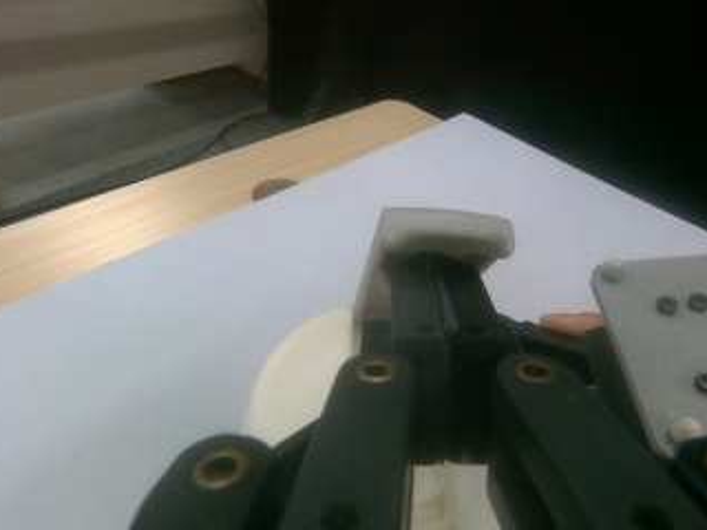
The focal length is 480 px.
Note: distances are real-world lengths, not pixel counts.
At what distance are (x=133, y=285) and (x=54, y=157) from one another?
1.524 metres

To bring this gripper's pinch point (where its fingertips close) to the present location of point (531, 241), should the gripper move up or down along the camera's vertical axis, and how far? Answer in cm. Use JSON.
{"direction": "up", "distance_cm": 2.5}

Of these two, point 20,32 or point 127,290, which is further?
point 20,32

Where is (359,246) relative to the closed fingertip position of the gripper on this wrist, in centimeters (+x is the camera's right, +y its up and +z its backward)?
(-1.2, 2.0, -24.2)

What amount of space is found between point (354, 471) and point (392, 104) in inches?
22.91

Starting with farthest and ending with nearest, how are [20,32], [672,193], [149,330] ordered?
1. [20,32]
2. [672,193]
3. [149,330]

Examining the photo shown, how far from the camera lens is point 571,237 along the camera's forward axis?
38.9 centimetres

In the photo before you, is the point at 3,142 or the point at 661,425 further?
the point at 3,142

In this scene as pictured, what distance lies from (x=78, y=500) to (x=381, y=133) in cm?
43.0

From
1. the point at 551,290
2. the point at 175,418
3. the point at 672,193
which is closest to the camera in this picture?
the point at 175,418

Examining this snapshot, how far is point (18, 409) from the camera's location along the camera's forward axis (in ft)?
0.787

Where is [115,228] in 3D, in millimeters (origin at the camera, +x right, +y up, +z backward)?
(-181, 28, -375)

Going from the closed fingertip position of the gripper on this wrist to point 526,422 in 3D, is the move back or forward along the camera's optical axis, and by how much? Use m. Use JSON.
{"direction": "back", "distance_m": 0.051}

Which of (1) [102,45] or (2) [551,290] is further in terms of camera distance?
(1) [102,45]

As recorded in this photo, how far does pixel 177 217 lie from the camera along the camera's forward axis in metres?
0.392

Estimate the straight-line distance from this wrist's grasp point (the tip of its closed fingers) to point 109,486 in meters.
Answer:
0.188

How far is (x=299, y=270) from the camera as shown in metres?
0.330

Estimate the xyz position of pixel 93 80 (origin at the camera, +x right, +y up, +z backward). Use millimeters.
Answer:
(-724, 517, -1371)

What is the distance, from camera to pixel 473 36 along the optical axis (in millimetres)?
683

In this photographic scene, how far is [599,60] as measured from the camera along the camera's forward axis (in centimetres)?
55.2

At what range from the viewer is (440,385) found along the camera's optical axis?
7.7 cm

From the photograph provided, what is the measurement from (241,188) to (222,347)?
0.191m

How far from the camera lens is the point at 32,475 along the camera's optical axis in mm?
218

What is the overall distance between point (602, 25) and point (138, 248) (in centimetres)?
54.9

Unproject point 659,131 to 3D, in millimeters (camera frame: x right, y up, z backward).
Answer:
(359, 157, -538)

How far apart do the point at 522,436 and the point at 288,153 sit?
1.467 feet

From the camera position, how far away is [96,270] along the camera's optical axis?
31.2 cm
